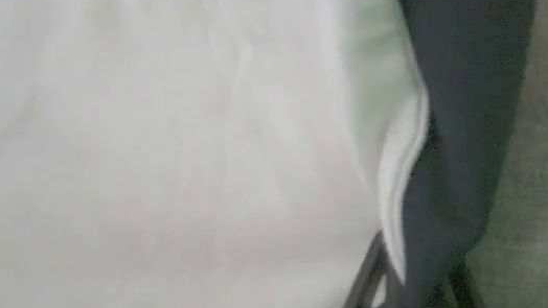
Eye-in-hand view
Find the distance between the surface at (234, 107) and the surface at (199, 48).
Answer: Around 1.7 cm
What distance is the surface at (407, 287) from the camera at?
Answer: Around 8.0 cm
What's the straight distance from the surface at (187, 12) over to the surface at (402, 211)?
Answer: Around 7.2 cm
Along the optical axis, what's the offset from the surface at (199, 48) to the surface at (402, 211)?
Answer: Around -4.1 cm
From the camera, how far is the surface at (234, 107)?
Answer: Around 11.8 cm
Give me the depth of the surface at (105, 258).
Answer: Around 12.7 cm
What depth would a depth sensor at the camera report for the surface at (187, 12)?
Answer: Around 12.7 cm
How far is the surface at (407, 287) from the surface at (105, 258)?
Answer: Around 7.4 cm
